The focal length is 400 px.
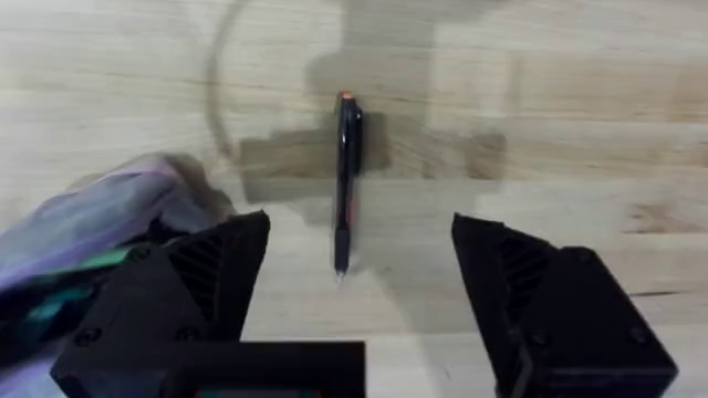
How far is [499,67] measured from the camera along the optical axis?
276 mm

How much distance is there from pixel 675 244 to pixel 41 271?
0.437 meters

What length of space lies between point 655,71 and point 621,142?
0.173ft

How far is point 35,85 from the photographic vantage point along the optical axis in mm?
253

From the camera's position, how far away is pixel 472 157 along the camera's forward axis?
0.967 ft

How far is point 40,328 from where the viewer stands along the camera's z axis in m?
0.252

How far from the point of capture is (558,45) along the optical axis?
27.5 cm

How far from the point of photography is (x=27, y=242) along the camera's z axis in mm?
199

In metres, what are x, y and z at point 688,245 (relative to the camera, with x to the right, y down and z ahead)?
(0.275, 0.044, 0.337)

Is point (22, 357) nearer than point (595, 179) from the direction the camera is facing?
Yes

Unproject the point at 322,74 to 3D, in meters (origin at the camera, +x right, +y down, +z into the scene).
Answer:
(-0.024, -0.078, 0.267)

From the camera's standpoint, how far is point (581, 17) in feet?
0.886

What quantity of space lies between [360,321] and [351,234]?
7.9 centimetres

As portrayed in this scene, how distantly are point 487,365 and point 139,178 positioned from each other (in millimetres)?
317

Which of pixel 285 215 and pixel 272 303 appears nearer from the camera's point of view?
pixel 285 215

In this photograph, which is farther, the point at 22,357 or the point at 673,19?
the point at 673,19

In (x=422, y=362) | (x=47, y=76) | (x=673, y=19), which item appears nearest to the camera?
(x=47, y=76)

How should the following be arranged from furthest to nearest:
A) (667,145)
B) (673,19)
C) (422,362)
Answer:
1. (422,362)
2. (667,145)
3. (673,19)

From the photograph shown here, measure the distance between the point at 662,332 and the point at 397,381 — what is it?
244 millimetres

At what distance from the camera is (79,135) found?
0.265 meters

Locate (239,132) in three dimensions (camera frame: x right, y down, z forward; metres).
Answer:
(-0.081, -0.041, 0.274)

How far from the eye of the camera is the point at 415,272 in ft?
1.056

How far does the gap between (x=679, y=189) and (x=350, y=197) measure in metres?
0.261
